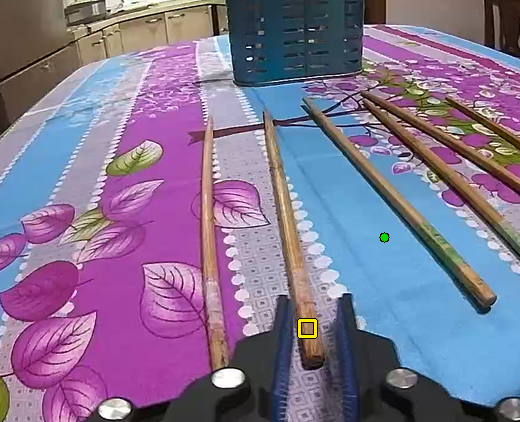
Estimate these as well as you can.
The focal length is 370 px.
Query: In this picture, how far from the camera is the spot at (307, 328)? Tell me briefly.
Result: Depth: 4.8 inches.
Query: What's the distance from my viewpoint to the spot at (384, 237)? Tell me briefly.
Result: I'd estimate 6.4 inches.
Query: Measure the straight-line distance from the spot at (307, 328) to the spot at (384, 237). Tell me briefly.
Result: Somewhere around 2.5 inches.
